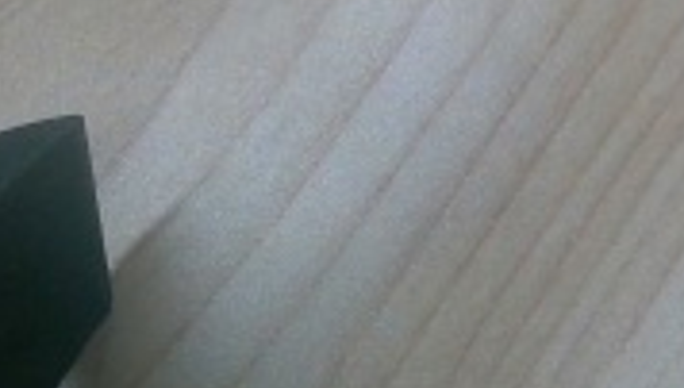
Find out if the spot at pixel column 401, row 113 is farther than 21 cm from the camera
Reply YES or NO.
NO

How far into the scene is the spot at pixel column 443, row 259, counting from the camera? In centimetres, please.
Around 13.8 cm

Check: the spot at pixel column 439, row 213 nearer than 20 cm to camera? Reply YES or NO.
YES

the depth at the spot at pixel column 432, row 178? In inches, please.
Around 5.6 in

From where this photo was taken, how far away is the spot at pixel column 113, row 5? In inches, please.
Around 6.1 in

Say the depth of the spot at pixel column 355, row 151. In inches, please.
Around 5.7 in

